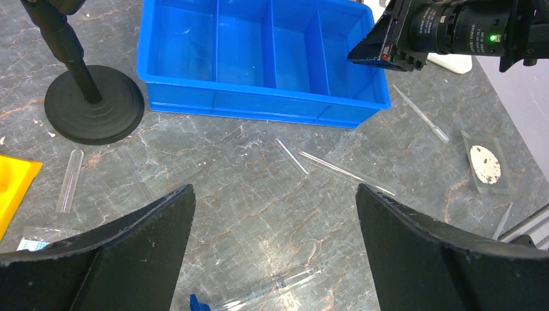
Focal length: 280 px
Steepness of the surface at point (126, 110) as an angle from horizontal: 7 deg
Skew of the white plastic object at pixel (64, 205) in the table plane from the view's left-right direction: 89 deg
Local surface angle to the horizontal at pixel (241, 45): 1 deg
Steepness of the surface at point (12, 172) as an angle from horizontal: 3 deg
